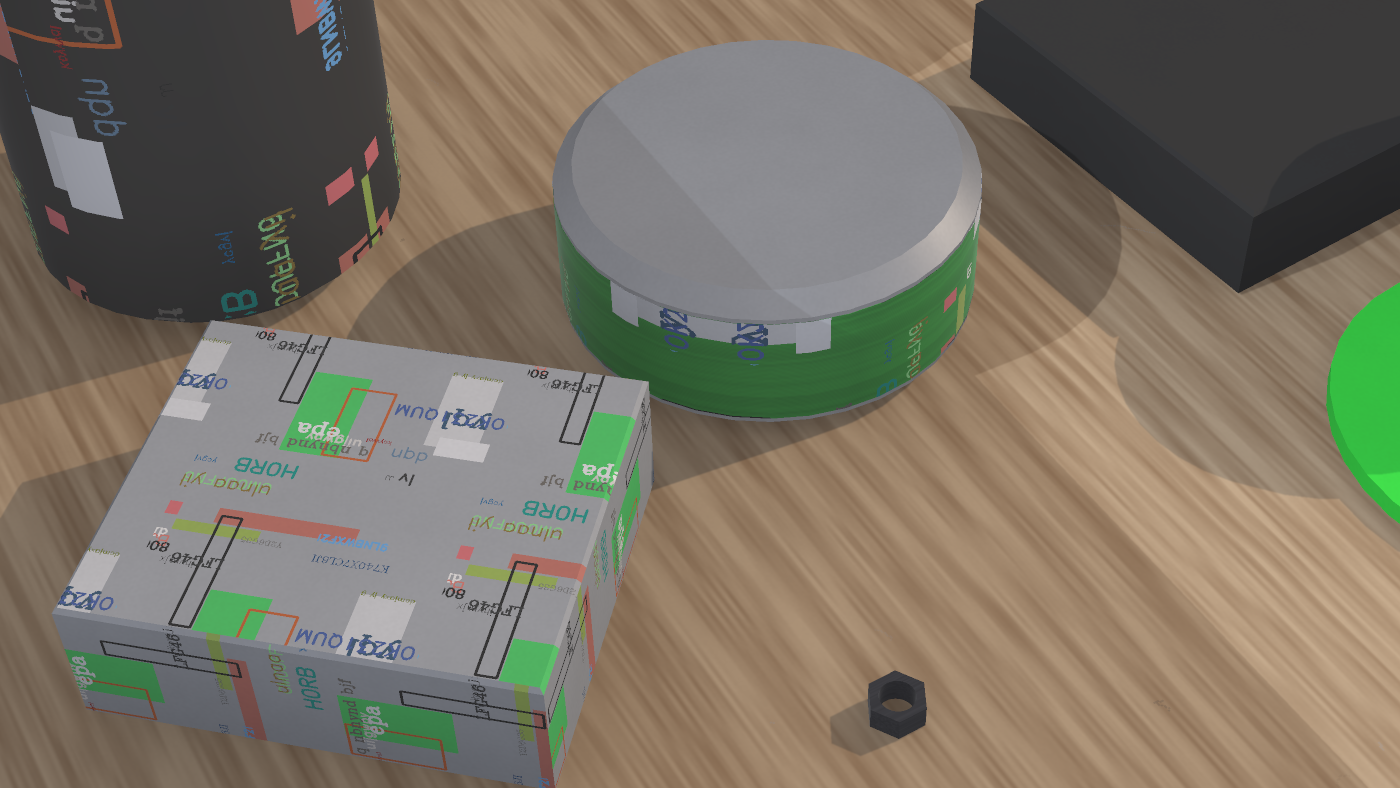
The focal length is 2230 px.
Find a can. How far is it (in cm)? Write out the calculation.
Location: (767, 229)
Endpoints: (556, 231), (978, 231)
Apparent size = 978 - 556 = 422 px
Actual size: about 8.1 cm
Depth = focal length * actual size / apparent size = 2230 * 8.1 / 422 = 42.8 cm
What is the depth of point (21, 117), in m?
0.43
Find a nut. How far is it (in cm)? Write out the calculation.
Location: (897, 690)
Endpoints: (897, 671), (897, 737)
Apparent size = 737 - 671 = 66 px
Actual size: about 1.2 cm
Depth = focal length * actual size / apparent size = 2230 * 1.2 / 66 = 40.5 cm
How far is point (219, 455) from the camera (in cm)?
39.6
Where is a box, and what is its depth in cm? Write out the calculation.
Location: (366, 552)
Endpoints: (112, 501), (618, 589)
Apparent size = sqrt((618 - 112)^2 + (589 - 501)^2) = 514 px
Actual size: about 9.0 cm
Depth = focal length * actual size / apparent size = 2230 * 9.0 / 514 = 39.0 cm
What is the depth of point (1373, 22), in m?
0.49
